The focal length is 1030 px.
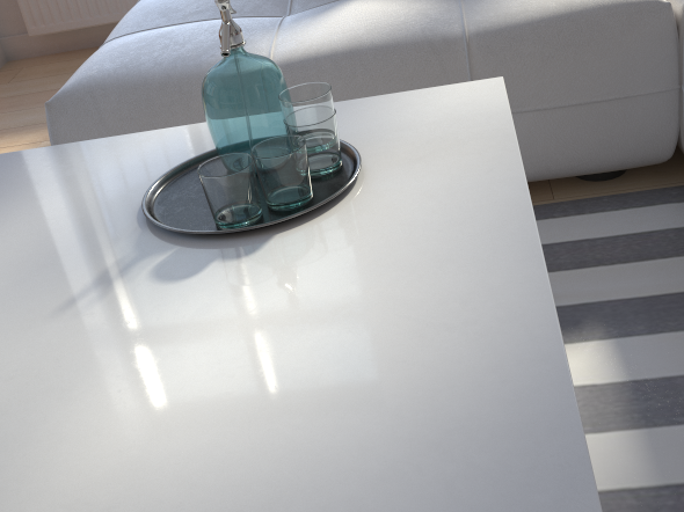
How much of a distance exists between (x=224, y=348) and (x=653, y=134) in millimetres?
1344

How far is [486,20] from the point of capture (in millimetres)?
2151

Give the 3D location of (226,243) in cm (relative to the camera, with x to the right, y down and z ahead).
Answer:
(-15, -2, 138)

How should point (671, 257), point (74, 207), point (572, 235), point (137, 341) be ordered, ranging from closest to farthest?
point (137, 341) → point (74, 207) → point (671, 257) → point (572, 235)

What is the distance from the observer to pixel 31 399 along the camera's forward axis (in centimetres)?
112

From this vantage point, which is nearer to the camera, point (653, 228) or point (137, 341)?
point (137, 341)

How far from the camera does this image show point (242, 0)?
2611 millimetres

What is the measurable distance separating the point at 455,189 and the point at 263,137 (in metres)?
0.30

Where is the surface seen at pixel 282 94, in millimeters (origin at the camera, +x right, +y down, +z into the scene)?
(-87, -233, 1504)

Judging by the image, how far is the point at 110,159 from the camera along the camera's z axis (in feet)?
5.71

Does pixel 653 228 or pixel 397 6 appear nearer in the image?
pixel 653 228

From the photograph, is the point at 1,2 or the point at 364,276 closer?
the point at 364,276

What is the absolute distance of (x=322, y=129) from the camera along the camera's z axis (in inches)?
58.2

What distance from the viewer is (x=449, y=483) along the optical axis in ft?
2.90

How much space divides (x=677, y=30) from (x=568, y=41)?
218 mm

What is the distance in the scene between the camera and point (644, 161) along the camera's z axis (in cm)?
223

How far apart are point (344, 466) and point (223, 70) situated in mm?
756

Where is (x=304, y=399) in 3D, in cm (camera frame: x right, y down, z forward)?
(-4, 14, 103)

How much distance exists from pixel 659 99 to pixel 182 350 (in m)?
1.35

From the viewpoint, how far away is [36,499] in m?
0.96

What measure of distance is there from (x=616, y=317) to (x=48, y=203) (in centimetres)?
99

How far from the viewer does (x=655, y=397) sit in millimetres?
1613

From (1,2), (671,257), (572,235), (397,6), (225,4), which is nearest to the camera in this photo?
(225,4)
